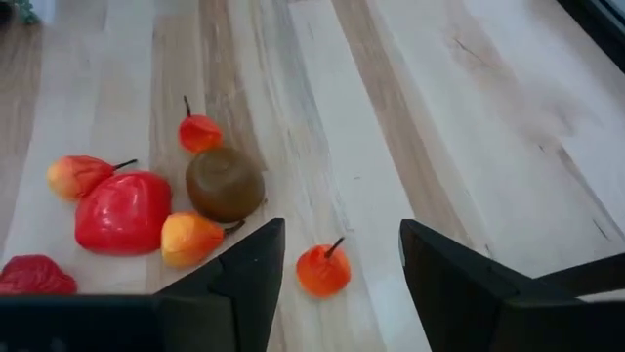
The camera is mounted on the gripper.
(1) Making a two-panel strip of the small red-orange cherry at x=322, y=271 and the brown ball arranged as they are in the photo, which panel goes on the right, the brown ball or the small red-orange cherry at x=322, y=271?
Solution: The small red-orange cherry.
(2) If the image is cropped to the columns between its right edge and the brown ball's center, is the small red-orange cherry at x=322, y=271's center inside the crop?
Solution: Yes.
